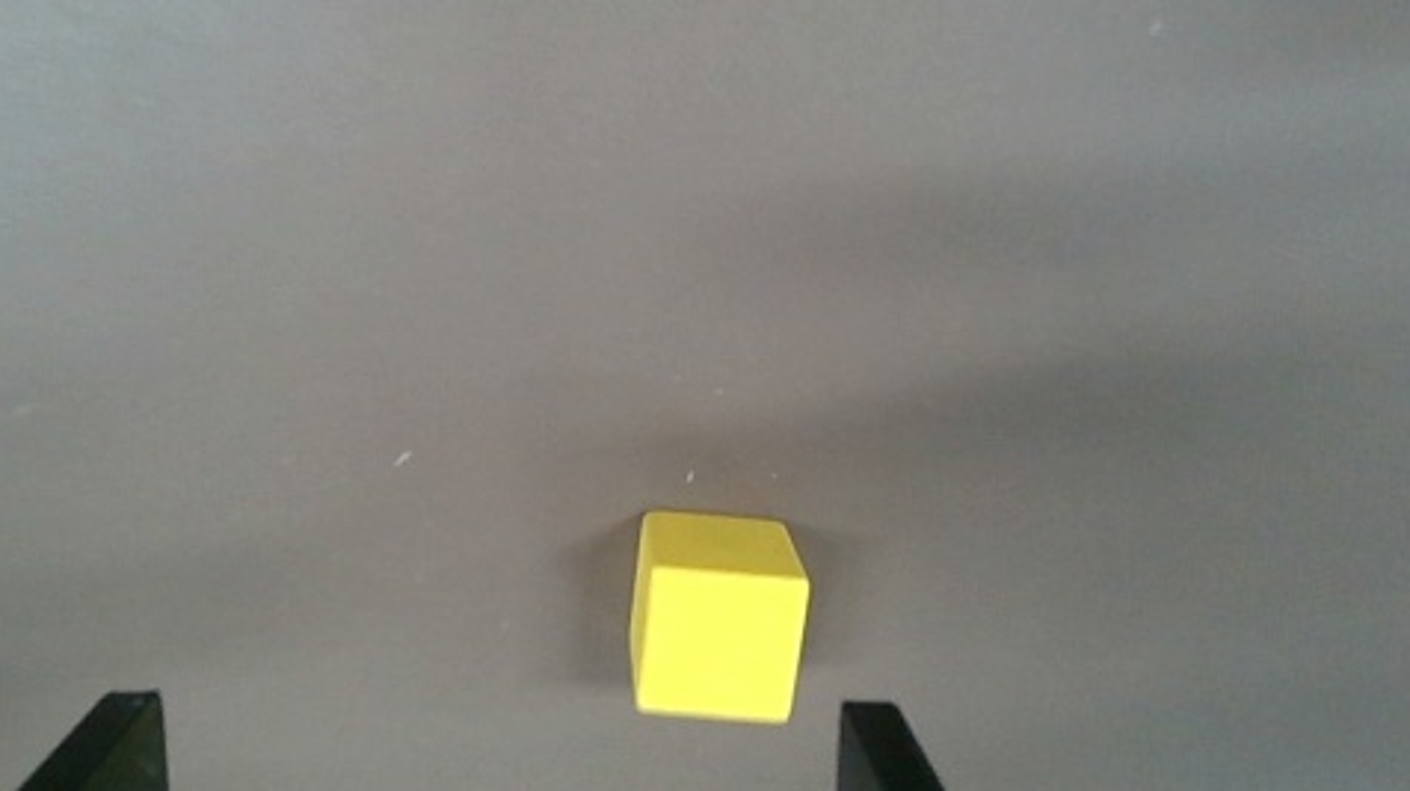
width (the yellow block) - 0.05 m.
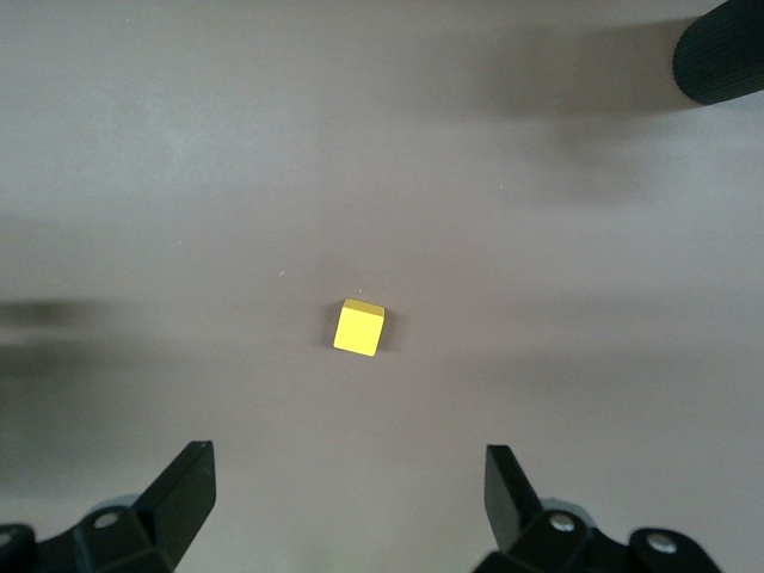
width (the block) - 0.05 m.
